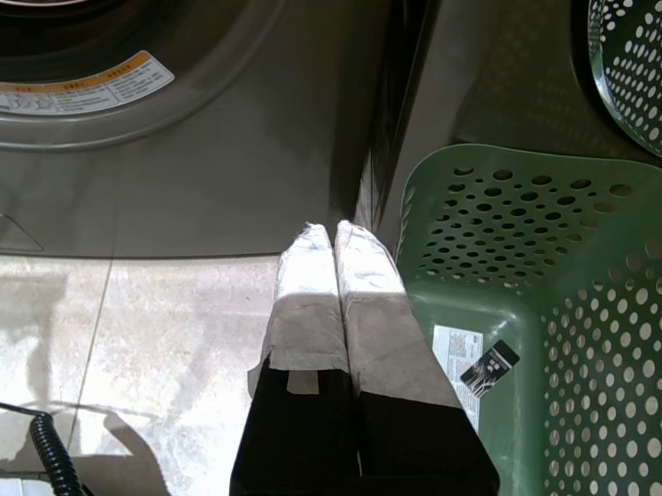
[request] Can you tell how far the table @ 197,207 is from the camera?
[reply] Not in frame
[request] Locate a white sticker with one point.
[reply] 458,357
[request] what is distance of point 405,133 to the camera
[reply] 529 mm
